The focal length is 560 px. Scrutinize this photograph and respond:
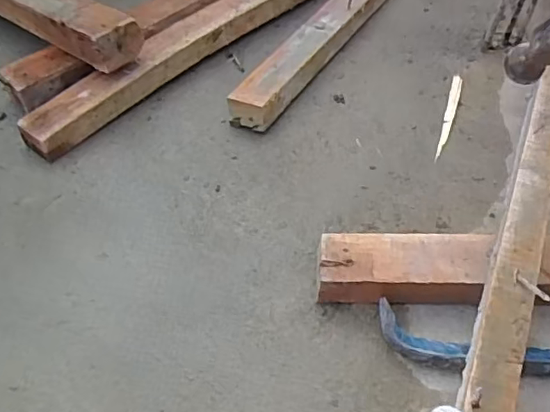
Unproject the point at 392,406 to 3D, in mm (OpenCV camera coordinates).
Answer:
(105, 179, 503)

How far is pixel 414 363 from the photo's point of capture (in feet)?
1.724

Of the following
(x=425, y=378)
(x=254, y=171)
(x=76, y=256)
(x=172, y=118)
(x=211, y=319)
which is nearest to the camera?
(x=425, y=378)

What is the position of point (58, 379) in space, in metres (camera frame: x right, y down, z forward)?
(-0.201, 0.161, 0.536)

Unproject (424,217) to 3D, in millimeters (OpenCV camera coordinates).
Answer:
(172, 14, 637)

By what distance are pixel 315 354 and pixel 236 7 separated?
0.557 meters

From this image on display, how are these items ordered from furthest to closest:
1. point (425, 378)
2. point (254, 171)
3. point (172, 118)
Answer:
point (172, 118), point (254, 171), point (425, 378)

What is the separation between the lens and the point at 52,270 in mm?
618

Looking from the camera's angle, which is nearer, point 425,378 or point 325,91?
point 425,378

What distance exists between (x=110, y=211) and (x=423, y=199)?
36.9cm

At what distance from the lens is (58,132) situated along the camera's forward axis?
703 millimetres

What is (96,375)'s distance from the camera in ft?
1.761

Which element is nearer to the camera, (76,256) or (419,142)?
(76,256)

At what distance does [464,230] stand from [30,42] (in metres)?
0.717

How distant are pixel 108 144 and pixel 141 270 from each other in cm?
20.5

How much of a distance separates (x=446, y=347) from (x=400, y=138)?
30.0cm

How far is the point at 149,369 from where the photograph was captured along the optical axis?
1.761ft

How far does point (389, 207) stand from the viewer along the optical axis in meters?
0.647

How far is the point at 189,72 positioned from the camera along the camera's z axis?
0.823 meters

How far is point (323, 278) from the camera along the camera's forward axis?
1.775ft

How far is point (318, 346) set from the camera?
0.541 metres

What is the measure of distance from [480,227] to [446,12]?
0.446 m

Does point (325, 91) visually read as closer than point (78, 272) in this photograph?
No
